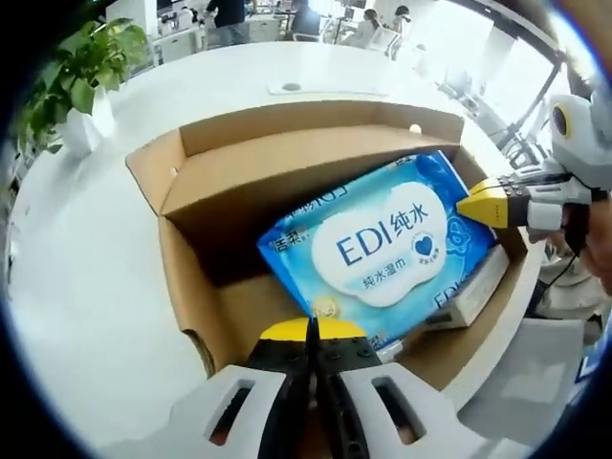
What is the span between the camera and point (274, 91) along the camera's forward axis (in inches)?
12.72

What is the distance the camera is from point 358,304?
0.121 meters

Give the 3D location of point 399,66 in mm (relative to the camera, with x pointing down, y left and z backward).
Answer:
(-758, -402, -656)

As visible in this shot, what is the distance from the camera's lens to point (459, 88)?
1.614 m

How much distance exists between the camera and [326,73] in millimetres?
411

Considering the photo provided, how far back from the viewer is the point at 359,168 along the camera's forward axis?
137mm

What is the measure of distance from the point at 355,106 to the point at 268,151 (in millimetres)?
184

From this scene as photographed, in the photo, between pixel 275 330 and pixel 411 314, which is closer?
pixel 275 330

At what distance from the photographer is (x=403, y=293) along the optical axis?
123 mm

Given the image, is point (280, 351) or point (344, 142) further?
point (344, 142)

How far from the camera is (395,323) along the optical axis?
12.1cm

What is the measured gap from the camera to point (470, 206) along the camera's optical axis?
0.124 m

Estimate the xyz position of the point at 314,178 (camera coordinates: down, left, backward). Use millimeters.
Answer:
(-32, 0, -127)

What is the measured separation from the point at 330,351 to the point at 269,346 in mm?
25

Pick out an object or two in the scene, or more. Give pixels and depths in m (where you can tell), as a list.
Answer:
- round white table [76,287]
- potted plant [81,86]
- blue wipes pack [382,249]: 0.128 m
- open brown cardboard box [191,277]: 0.099 m
- white packet [473,293]: 0.122 m

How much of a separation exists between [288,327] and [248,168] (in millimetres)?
99

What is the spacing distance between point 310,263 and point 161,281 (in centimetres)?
15.1

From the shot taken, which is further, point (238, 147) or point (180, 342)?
point (238, 147)
